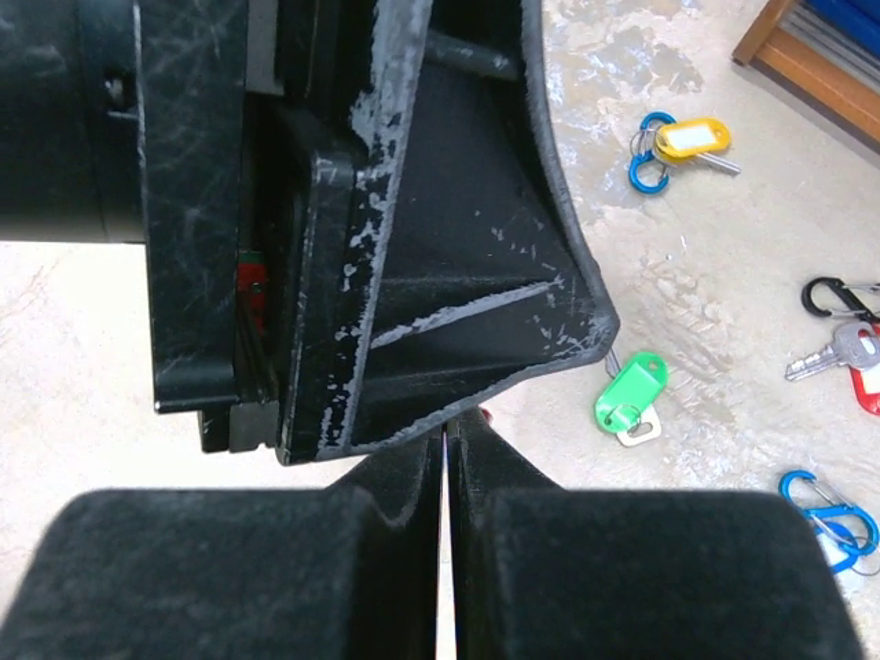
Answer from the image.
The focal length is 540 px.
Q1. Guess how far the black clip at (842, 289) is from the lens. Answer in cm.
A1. ~28.7 centimeters

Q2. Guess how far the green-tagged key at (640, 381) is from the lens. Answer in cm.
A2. ~28.1 centimeters

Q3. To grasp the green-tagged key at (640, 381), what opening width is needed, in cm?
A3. ~2.2 centimeters

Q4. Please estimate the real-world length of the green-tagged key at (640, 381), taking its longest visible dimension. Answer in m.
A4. ~0.049 meters

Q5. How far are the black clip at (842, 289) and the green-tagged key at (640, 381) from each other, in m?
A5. ~0.123 meters

